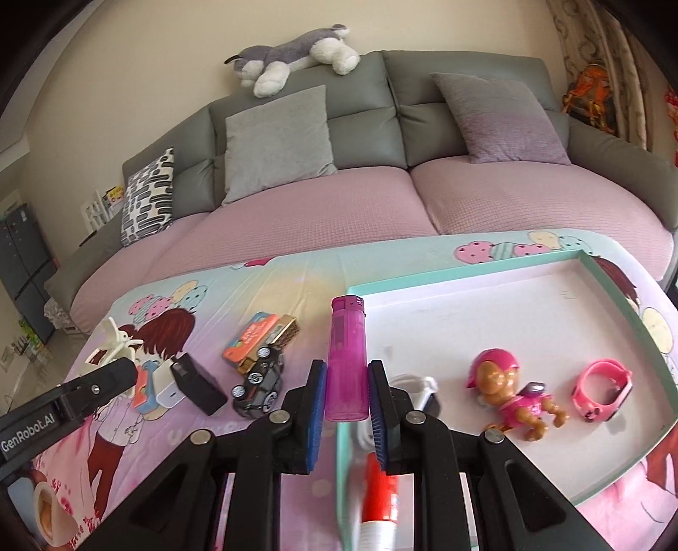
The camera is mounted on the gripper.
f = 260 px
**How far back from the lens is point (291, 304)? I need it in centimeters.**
~30.8 cm.

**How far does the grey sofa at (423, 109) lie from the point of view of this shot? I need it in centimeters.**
~71.7 cm.

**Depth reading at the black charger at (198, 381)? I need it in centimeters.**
~19.9 cm.

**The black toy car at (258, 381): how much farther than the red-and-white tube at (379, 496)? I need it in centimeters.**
~9.0 cm.

